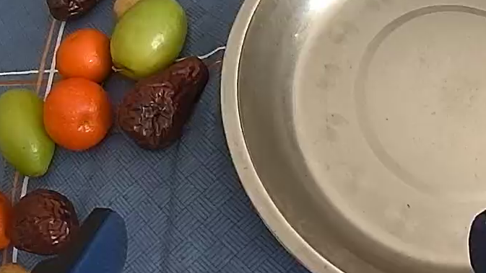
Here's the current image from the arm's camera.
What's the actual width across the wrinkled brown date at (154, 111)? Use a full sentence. In reality, the wrinkled brown date at (154, 111) is 3.3 cm wide.
